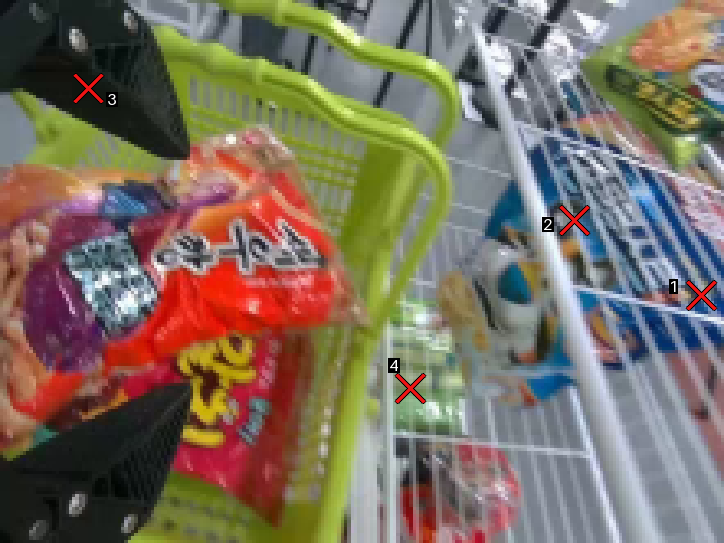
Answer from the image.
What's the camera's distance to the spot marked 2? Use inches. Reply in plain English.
The camera is 18 inches from the spot marked 2.

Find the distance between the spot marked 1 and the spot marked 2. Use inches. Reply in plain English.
My estimate is 5 inches.

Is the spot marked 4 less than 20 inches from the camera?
no

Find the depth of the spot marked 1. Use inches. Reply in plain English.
Close to 14 inches.

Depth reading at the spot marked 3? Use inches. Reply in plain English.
About 4 inches.

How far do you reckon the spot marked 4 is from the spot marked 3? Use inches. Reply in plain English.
It's about 27 inches.

